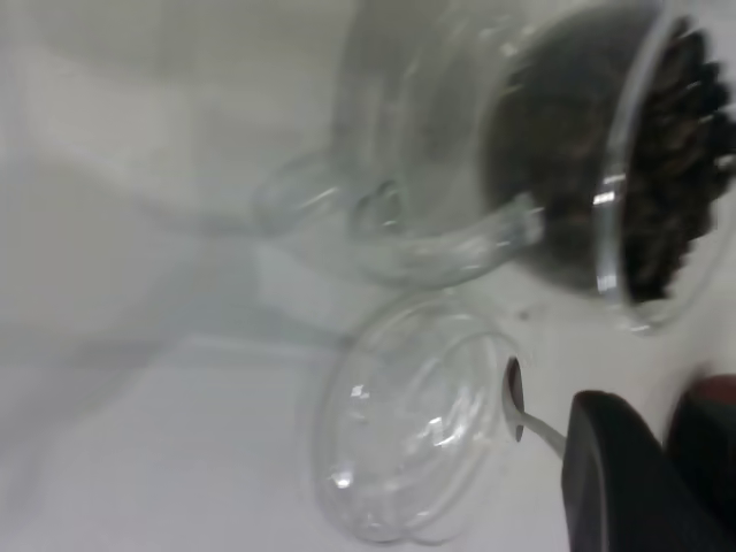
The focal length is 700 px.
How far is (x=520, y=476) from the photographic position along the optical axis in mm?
319

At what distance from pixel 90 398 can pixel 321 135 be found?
3.55 inches

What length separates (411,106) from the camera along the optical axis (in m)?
0.216

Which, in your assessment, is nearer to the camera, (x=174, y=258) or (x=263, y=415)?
(x=174, y=258)

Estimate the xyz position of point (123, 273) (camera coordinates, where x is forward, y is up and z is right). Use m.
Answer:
(0.163, 0.003, -0.058)

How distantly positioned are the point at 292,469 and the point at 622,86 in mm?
142

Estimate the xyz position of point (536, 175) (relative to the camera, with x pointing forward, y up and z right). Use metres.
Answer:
(0.167, 0.026, 0.038)

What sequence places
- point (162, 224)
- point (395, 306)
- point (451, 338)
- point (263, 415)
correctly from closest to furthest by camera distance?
point (162, 224), point (263, 415), point (395, 306), point (451, 338)

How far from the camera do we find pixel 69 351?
0.158 meters

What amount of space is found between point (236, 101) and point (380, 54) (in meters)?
0.051

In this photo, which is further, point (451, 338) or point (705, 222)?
point (451, 338)

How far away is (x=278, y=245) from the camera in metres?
0.193

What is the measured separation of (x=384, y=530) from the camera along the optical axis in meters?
0.256

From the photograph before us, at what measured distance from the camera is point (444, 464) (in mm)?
274

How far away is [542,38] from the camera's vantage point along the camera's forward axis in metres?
0.190

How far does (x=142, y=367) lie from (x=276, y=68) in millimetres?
82

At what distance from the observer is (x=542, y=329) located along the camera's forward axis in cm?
30.6

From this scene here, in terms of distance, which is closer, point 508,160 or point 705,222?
point 508,160

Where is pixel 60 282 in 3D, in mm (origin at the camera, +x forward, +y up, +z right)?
(153, 0, -68)

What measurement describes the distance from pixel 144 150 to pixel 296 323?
0.067 m

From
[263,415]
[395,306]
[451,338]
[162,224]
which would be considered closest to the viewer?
[162,224]

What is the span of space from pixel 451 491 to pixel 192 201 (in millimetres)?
168

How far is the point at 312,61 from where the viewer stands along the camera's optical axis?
187 millimetres
